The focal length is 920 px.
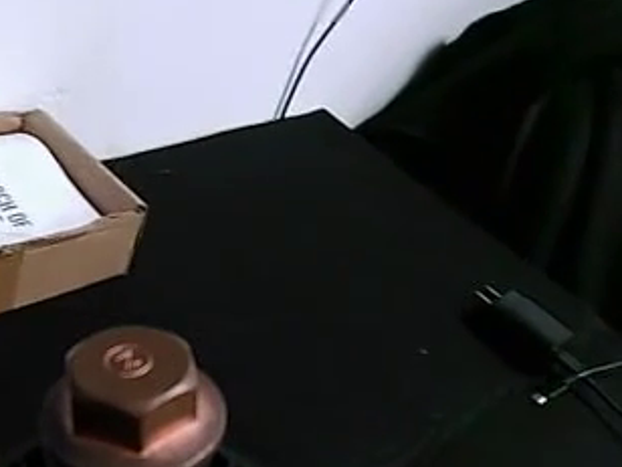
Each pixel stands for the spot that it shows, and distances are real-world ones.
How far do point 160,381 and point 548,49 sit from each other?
2.226 ft

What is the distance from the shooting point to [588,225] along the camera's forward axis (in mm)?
730

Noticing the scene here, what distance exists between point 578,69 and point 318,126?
199 millimetres

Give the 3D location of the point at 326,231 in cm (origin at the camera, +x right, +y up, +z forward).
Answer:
(1.0, 0.1, 60.2)

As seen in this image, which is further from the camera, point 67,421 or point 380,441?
point 380,441

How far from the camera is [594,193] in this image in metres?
0.728

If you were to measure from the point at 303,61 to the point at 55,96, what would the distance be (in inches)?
8.31

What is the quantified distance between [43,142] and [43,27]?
2.43 inches

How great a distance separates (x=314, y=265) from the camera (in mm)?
571

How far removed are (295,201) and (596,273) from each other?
27.0 cm

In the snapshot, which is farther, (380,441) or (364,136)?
(364,136)

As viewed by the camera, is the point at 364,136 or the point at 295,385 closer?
the point at 295,385

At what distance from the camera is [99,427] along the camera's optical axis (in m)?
0.106

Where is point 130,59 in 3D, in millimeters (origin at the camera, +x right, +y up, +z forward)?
(-108, 104, 549)

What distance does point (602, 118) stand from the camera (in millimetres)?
727

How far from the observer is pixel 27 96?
50.8 centimetres

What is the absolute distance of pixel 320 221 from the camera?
609mm

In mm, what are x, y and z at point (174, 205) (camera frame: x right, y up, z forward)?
(-84, 18, 564)

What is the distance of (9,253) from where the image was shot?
0.424 metres

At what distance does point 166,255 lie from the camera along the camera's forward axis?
0.526m

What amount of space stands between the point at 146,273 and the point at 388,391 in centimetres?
15.0

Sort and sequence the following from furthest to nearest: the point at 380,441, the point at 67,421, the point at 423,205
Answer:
1. the point at 423,205
2. the point at 380,441
3. the point at 67,421

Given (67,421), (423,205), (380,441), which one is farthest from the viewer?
(423,205)
